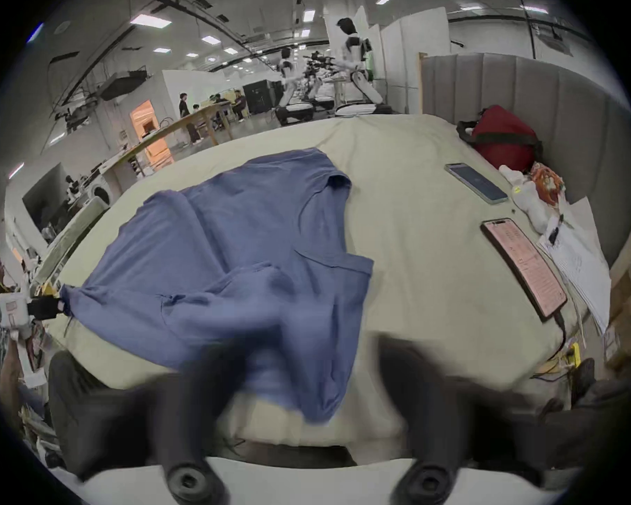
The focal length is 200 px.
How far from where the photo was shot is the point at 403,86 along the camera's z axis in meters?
2.19

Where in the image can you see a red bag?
(501, 136)

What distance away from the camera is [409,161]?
0.37 metres

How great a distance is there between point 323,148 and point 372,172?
214 millimetres

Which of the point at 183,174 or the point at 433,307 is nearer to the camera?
the point at 433,307

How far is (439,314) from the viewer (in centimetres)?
15.9

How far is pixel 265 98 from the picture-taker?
5662 mm

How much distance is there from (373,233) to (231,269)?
7.20 inches

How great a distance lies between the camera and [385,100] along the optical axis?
9.636 ft

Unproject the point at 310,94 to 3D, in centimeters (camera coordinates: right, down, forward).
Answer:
(-10.3, -372.6, 367.6)

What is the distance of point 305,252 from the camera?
0.733 feet

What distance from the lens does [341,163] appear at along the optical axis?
0.40 metres

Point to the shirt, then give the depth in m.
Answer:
[231,241], 0.262 m

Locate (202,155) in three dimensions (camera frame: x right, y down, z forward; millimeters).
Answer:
(-599, -511, 848)

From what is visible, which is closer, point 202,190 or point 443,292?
point 443,292

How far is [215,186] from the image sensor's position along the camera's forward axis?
40.0 cm

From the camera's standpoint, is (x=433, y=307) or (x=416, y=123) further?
(x=416, y=123)

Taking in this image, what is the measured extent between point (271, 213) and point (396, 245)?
188mm
